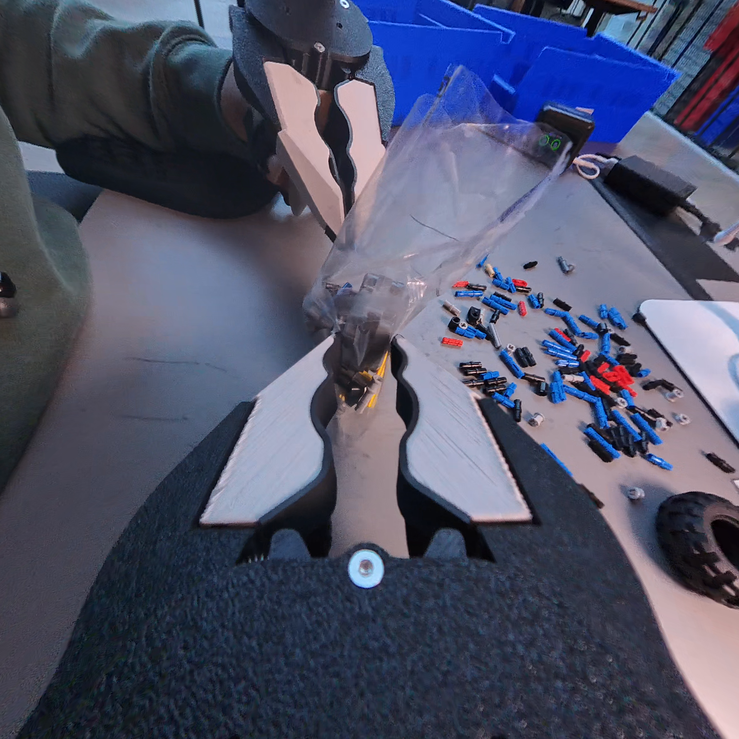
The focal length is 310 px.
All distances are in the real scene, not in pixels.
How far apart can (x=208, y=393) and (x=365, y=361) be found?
0.341ft

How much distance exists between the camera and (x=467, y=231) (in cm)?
11.7

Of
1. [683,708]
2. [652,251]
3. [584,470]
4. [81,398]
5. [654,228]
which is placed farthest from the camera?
[654,228]

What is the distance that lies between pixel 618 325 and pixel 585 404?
0.354 feet

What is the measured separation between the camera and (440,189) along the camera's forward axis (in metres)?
0.118

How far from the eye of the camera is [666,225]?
0.422 metres

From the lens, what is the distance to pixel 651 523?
7.38 inches

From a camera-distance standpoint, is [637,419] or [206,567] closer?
[206,567]

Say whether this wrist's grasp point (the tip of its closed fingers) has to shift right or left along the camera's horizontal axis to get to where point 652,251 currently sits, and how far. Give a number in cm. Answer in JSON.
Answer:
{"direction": "right", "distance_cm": 34.4}

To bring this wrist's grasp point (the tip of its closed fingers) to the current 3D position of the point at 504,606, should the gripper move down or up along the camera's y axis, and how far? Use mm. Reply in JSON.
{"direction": "down", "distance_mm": 51}

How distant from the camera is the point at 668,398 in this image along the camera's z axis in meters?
0.245

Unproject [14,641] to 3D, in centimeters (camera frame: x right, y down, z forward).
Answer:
(-13.3, 10.2, 11.6)

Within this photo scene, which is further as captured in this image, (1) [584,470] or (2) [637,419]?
(2) [637,419]

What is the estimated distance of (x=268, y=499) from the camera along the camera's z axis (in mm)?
67

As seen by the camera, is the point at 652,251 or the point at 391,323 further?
the point at 652,251

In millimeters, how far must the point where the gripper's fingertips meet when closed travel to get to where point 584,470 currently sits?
166

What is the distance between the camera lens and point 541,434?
0.208 m

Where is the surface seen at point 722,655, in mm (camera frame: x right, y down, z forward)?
(177, 144, 156)

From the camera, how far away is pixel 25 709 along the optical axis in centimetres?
10.8

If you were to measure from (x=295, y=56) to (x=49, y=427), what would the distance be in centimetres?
23.9

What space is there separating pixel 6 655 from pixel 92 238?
0.246 m

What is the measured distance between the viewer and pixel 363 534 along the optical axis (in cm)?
15.7

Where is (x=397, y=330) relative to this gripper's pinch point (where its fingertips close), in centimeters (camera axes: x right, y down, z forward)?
(1.2, -0.2, -2.0)

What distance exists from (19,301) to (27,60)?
0.215 m

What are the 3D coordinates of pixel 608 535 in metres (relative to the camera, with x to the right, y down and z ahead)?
(0.047, 0.032, 0.061)

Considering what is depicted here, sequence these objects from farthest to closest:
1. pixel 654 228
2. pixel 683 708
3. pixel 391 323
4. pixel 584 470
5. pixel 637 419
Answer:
pixel 654 228, pixel 637 419, pixel 584 470, pixel 391 323, pixel 683 708

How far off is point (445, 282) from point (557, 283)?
0.241 meters
